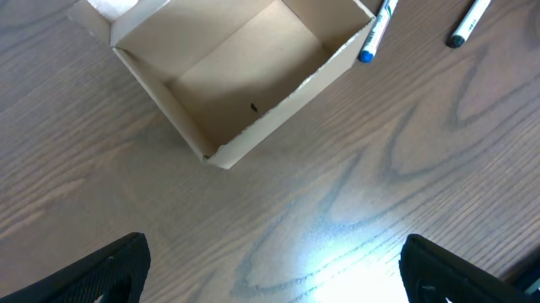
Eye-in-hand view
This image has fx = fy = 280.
1. Suppose someone mistakenly exchanged the positions of the black-capped white marker at column 456, row 41 and the blue-capped white marker at column 374, row 39. Would the blue-capped white marker at column 374, row 39 end up on the left or right of the black-capped white marker at column 456, row 41 from this camera's view?
A) right
B) left
A
2. Which direction, as seen by the camera, would carry the black-capped white marker at column 456, row 41 away from the blue-capped white marker at column 374, row 39 rather than toward it: left or right?
A) right
B) left
A
